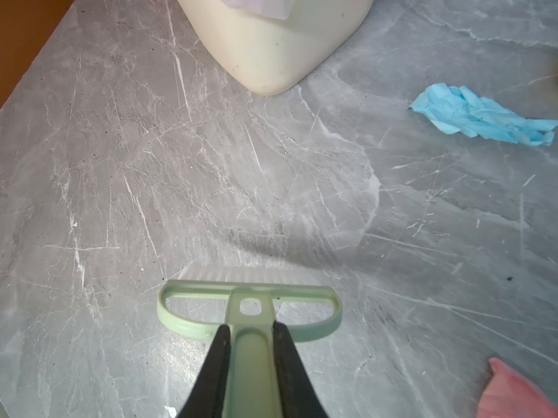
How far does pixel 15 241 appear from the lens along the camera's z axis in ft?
1.011

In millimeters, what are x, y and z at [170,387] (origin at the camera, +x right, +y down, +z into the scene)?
(-100, 154, 210)

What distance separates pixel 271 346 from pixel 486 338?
0.177 m

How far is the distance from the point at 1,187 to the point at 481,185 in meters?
0.658

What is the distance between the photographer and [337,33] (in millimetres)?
249

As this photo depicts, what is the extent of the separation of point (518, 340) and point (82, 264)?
0.412 meters

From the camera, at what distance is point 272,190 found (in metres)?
0.243

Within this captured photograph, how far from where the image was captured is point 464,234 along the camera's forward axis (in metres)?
0.200

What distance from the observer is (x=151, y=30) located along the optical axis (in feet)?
1.227

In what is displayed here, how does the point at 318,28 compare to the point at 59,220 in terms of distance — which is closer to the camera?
the point at 318,28

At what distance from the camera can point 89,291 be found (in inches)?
10.09

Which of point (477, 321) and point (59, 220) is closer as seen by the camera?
point (477, 321)

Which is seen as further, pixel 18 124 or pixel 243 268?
pixel 18 124

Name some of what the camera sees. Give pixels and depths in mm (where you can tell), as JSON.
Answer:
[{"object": "light blue scrap", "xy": [480, 116], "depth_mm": 209}, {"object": "pink scrap", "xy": [512, 391], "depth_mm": 164}, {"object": "brush", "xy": [248, 307]}]

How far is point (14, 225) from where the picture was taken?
0.318 metres

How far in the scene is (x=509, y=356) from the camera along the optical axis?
0.176m

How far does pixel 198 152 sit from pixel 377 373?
26.2 cm

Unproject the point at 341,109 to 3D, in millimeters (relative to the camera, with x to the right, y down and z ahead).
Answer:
(64, -98, 252)
